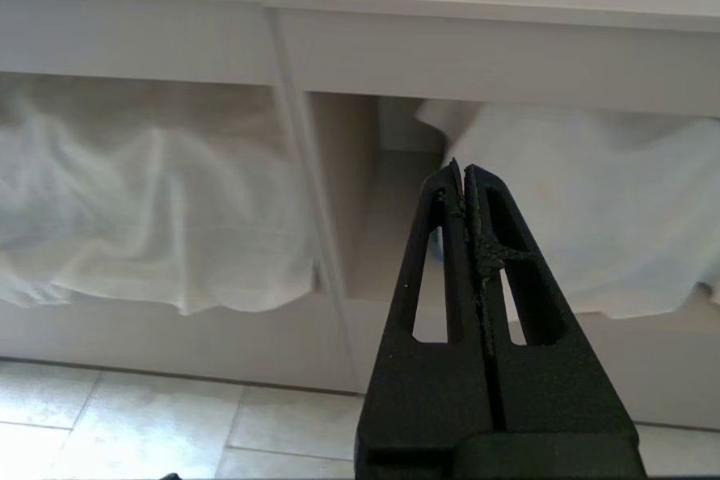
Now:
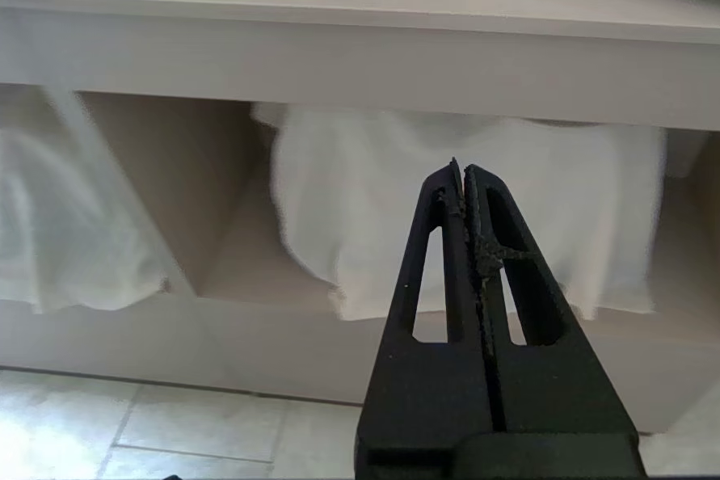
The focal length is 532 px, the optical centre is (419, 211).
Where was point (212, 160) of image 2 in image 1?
[360, 161]
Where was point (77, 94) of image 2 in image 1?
[307, 95]
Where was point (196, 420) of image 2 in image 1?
[307, 422]
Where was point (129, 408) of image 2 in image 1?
[238, 410]
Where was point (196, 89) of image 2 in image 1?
[442, 89]
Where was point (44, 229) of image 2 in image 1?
[195, 230]
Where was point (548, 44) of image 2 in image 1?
out of view
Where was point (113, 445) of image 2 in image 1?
[226, 447]
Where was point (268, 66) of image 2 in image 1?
[530, 67]
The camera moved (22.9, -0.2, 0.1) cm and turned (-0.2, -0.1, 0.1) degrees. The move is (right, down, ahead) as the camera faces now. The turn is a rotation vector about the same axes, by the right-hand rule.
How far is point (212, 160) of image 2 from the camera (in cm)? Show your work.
Same point in image 1: (360, 161)
Lens distortion: small
Corrected for the turn = (360, 161) rotated by (0.2, 0.1, -0.1) degrees = (361, 159)
Shift in x = 361 - 212 = 149 px
Pixels from centre = 361 - 419 = -58 px
Depth = (focal length · move right - pixels from centre · move ahead) / shift = (532 · 22.9 - (-58) · 0.1) / 149 = (12182.8 - (-5.8)) / 149 = 12188.6 / 149 = 81.8 cm
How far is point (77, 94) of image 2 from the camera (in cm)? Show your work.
Same point in image 1: (307, 95)
Lens distortion: small
Corrected for the turn = (307, 95) rotated by (0.2, 0.1, -0.1) degrees = (308, 93)
Shift in x = 308 - 77 = 231 px
Pixels from centre = 308 - 419 = -111 px
Depth = (focal length · move right - pixels from centre · move ahead) / shift = (532 · 22.9 - (-111) · 0.1) / 231 = (12182.8 - (-11.1)) / 231 = 12193.9 / 231 = 52.8 cm
